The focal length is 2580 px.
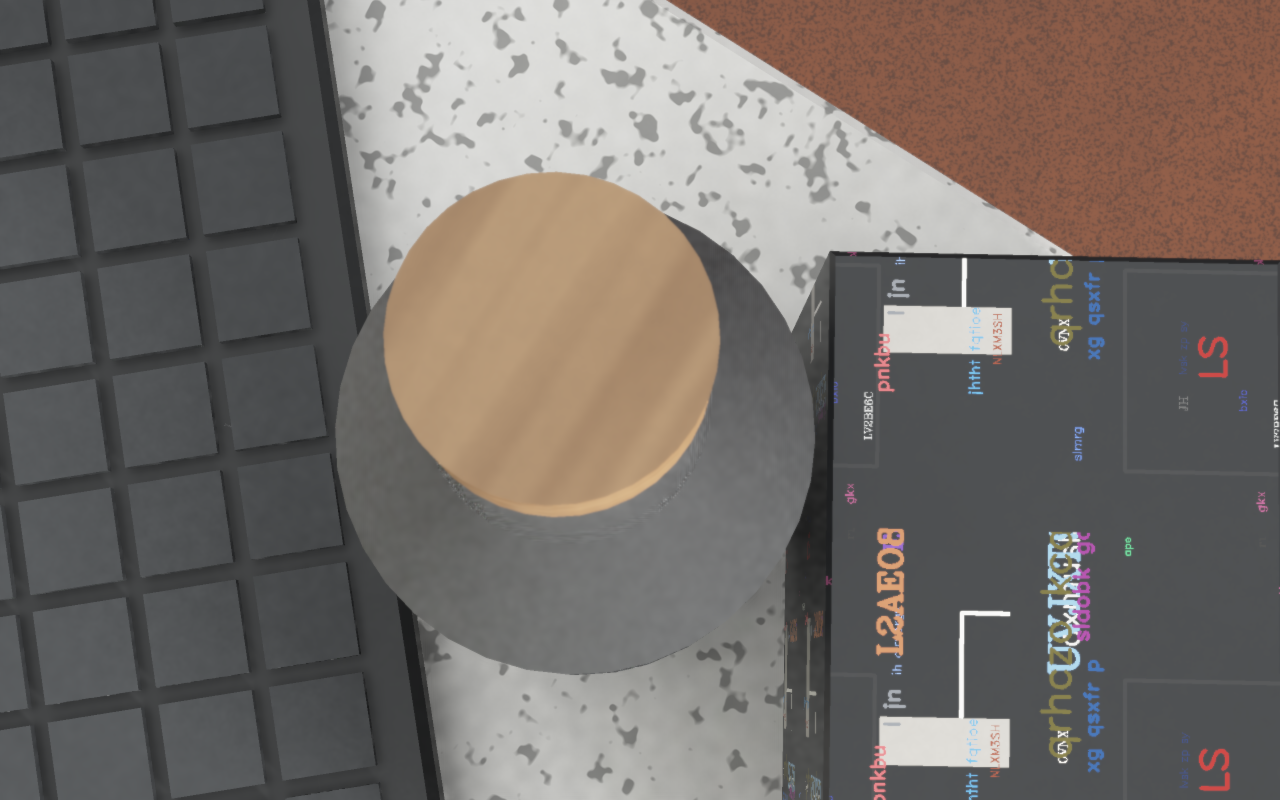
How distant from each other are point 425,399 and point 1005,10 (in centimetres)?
101.4

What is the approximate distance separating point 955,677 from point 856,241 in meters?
0.126

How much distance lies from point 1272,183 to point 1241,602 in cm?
87.6

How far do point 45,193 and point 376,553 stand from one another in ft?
0.520

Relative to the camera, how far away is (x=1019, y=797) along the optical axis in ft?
1.169

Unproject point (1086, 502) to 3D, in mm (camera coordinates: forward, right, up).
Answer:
(361, 62, -14)

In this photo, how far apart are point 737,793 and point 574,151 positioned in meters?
0.118

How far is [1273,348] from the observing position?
0.363 metres

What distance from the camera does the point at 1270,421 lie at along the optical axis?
0.362 metres

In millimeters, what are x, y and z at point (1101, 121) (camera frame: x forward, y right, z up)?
(1203, 215, 130)

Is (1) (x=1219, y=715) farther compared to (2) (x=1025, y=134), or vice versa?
(2) (x=1025, y=134)

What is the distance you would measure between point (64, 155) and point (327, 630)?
9.6 cm

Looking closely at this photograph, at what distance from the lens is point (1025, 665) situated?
14.10 inches

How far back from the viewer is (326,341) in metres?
0.448

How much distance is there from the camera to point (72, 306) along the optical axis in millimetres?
446

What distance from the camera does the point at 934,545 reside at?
1.181 ft

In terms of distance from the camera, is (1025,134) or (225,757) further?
(1025,134)

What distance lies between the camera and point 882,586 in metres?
0.359

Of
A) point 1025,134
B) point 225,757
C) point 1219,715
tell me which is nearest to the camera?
point 1219,715

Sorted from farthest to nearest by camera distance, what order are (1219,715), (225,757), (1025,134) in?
(1025,134), (225,757), (1219,715)

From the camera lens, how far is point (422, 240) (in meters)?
0.231

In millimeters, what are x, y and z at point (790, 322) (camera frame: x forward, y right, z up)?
(463, 27, 14)

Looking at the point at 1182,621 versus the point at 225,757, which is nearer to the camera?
the point at 1182,621
